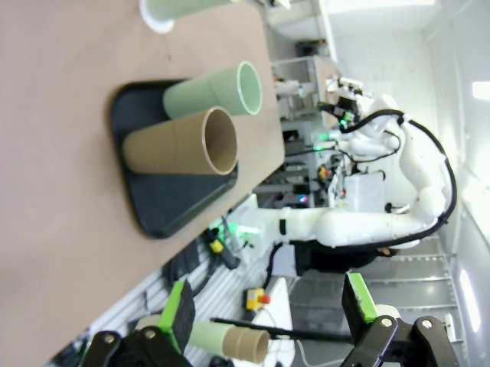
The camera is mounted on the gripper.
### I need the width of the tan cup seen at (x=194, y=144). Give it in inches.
My estimate is 2.8 inches.

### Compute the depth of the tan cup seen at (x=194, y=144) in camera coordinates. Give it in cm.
It's roughly 31.5 centimeters from the lens.

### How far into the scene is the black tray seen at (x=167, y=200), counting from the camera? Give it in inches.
Somewhere near 18.9 inches.

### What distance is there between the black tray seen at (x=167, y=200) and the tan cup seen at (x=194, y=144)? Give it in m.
roughly 0.197 meters

